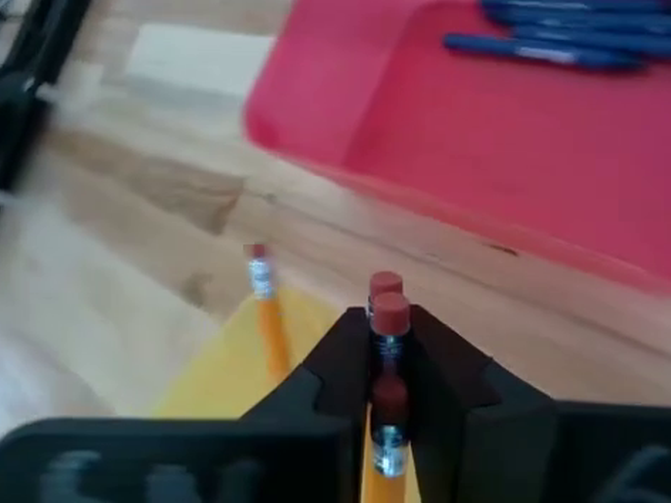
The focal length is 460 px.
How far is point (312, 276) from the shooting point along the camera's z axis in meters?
0.24

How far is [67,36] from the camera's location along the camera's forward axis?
453 millimetres

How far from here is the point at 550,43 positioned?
0.663 ft

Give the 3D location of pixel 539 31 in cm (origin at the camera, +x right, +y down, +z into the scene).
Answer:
(9.1, -9.8, 20.6)

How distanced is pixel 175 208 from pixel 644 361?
0.28m

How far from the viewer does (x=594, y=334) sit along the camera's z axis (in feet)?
0.57

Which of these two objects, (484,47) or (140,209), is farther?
(140,209)

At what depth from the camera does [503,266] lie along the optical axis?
196 millimetres

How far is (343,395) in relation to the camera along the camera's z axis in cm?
6.5

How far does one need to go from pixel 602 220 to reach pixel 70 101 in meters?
0.45

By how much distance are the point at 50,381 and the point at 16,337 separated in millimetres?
72

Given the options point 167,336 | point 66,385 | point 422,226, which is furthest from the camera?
point 66,385

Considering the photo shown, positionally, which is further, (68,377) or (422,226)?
(68,377)

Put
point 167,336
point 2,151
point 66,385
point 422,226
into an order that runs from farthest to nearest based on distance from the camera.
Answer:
1. point 2,151
2. point 66,385
3. point 167,336
4. point 422,226

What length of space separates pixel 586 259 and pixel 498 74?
0.320ft

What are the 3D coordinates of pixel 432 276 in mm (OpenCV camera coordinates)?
(44, 11, 211)

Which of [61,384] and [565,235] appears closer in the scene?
[565,235]

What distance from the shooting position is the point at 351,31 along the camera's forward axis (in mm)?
220

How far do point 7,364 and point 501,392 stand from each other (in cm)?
42.9

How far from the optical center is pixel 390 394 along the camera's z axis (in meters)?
0.09

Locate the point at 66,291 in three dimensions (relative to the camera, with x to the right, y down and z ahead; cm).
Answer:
(-21.0, 3.2, 35.4)

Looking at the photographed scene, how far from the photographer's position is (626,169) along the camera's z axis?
181 mm

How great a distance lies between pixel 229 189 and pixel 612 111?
0.21 meters
